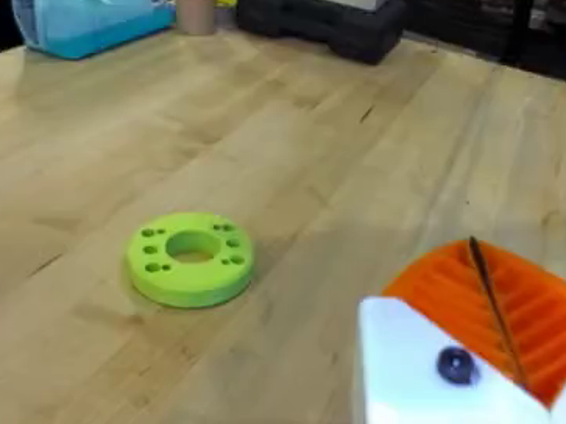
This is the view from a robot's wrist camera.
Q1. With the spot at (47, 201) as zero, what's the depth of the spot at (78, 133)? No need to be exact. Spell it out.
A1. Ten centimetres.

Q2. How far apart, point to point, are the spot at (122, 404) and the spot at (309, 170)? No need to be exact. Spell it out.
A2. Thirty-one centimetres.

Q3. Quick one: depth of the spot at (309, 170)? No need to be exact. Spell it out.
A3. Fifty-seven centimetres.

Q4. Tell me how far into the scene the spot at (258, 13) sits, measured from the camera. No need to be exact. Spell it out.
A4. Eighty-eight centimetres.

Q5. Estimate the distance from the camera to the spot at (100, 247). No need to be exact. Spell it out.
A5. Forty-four centimetres.

